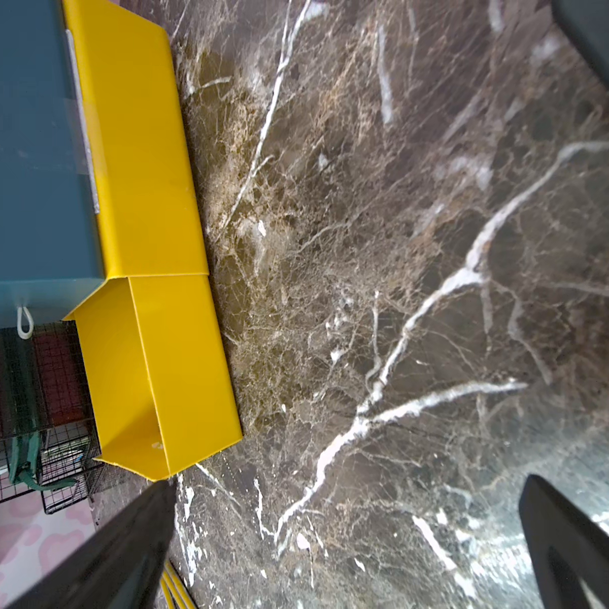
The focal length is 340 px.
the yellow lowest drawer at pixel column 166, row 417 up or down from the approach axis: down
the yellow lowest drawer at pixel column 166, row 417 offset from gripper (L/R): 12 cm left
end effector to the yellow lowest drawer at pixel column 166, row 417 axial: 12 cm
